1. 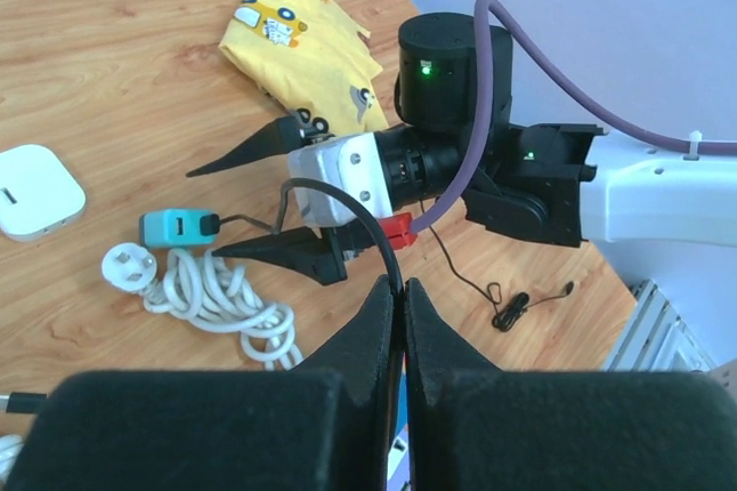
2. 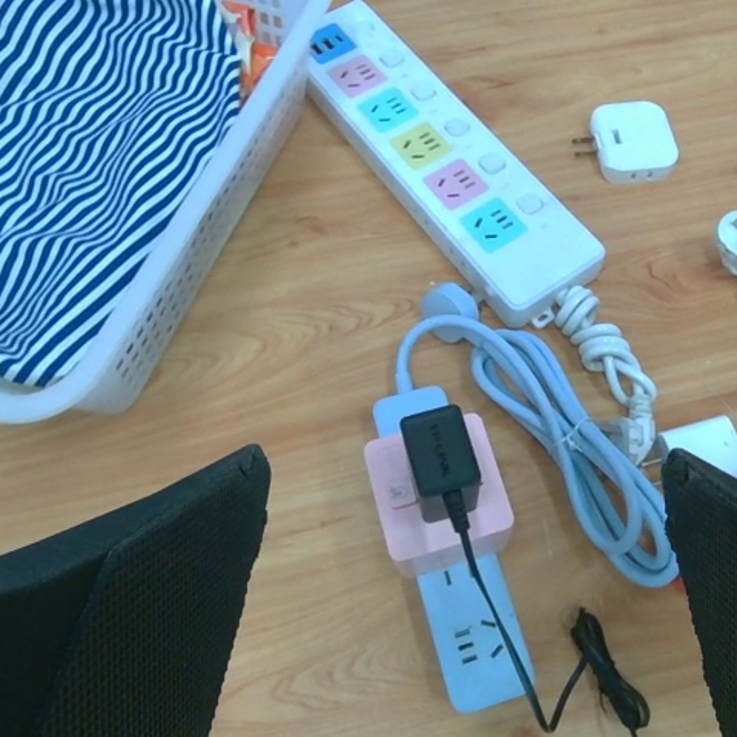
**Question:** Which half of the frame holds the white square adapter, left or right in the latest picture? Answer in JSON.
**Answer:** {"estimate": "right"}

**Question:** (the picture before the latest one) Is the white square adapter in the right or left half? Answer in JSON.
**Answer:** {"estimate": "left"}

